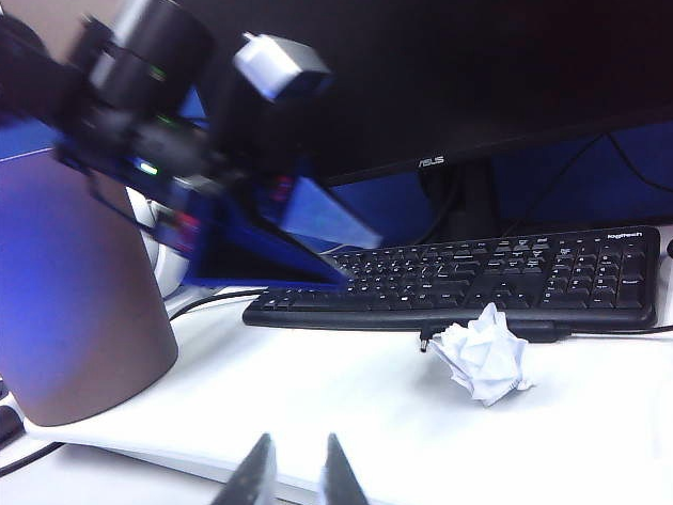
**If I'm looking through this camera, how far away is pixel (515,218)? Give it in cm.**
61.3 cm

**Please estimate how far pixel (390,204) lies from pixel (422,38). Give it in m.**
0.281 m

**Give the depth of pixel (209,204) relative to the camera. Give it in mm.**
242 mm

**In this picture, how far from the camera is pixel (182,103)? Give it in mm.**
322 mm

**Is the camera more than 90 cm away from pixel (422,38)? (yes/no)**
No

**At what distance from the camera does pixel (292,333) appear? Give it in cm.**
54.9 cm

